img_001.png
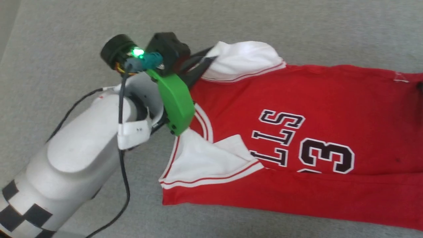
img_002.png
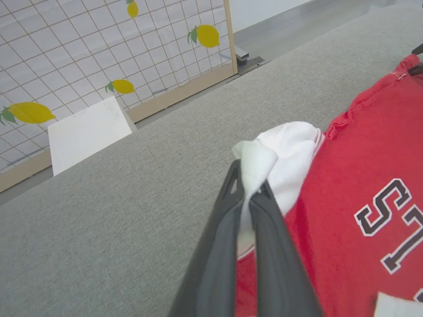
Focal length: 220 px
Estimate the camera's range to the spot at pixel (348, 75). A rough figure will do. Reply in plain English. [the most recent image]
Seen from the camera, the spot at pixel (348, 75) lies at a depth of 289mm.
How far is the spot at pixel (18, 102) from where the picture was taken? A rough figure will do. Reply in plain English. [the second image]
In camera coordinates, the spot at pixel (18, 102) has a depth of 634mm.
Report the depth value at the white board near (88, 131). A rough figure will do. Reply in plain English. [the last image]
The white board near (88, 131) appears at a camera distance of 675mm.
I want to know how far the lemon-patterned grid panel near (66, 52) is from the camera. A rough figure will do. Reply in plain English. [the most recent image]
Seen from the camera, the lemon-patterned grid panel near (66, 52) lies at a depth of 607mm.
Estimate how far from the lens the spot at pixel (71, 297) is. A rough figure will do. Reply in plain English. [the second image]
The camera's distance to the spot at pixel (71, 297) comes out to 201mm.
